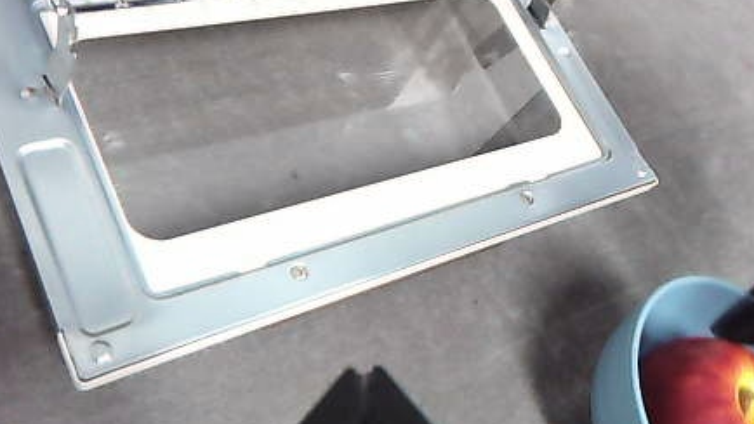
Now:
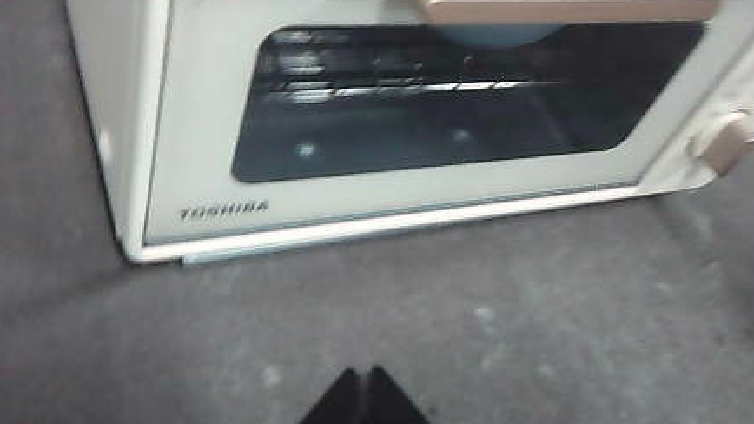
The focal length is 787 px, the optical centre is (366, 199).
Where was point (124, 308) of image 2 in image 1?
out of view
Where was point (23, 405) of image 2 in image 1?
out of view
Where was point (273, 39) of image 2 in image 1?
out of view
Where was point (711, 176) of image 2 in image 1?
out of view
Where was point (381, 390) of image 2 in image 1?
on the gripper
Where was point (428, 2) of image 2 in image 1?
out of view
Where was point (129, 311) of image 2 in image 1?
out of view
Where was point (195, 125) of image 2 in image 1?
out of view
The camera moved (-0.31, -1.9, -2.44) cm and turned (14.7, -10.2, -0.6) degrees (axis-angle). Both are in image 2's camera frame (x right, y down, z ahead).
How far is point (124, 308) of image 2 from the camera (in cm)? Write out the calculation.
In image 1: out of view, so can't triangulate
Depth by eye ≈ 37.5 cm
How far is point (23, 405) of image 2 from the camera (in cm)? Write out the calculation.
In image 1: out of view, so can't triangulate
Depth by eye ≈ 33.2 cm
